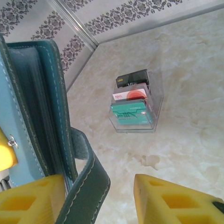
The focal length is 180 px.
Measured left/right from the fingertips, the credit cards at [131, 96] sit 0.07 meters to the right.
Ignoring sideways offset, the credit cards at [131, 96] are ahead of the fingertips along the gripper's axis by 0.31 meters.
